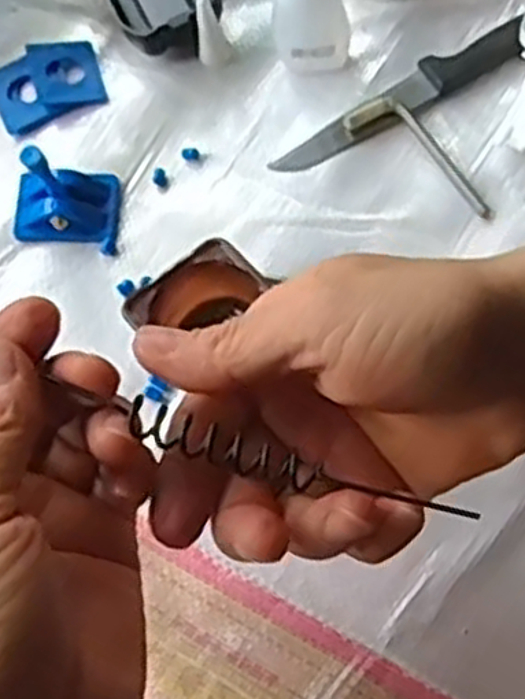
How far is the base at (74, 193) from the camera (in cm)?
40.7
